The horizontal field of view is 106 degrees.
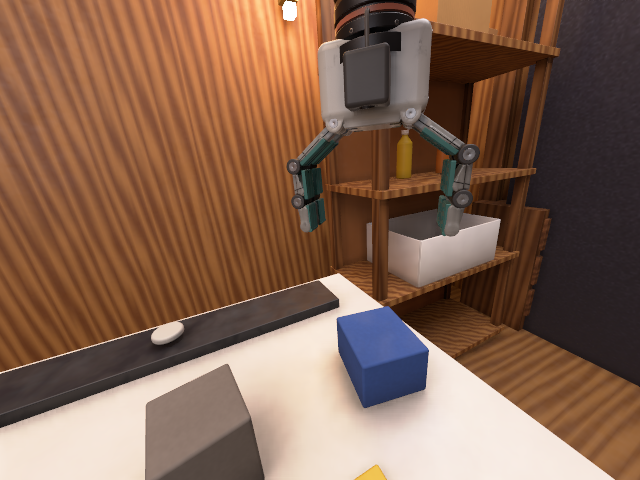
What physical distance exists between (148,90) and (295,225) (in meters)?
0.918

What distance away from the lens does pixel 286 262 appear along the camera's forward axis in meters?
1.520

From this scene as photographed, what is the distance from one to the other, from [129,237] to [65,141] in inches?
17.08

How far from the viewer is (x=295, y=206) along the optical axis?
0.802ft

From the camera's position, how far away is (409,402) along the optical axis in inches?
10.69

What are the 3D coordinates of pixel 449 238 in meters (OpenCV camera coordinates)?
(0.574, -0.007, 1.071)

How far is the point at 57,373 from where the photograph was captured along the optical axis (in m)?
0.327

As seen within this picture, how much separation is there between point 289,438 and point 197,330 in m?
0.229

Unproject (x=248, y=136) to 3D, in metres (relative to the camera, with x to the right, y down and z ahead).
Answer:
(-0.368, -0.532, 1.243)

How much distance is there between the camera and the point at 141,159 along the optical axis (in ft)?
3.541

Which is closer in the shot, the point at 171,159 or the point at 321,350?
the point at 321,350

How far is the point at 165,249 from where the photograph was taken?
121.1 centimetres

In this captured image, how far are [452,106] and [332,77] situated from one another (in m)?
1.554

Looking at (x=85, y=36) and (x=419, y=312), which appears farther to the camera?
(x=419, y=312)

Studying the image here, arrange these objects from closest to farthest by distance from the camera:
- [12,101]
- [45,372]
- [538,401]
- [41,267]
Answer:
[45,372], [12,101], [41,267], [538,401]

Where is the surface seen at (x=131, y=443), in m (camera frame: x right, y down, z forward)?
(-0.196, 0.212, 0.252)

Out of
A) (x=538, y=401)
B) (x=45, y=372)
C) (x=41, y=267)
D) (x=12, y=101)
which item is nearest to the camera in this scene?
(x=45, y=372)

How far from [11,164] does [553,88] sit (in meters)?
2.403

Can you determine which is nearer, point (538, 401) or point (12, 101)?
point (12, 101)

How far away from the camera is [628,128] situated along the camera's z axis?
3.375 feet

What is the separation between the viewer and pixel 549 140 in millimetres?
1264

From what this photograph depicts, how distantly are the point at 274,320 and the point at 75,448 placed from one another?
0.813 feet

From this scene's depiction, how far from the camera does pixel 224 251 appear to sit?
4.390ft
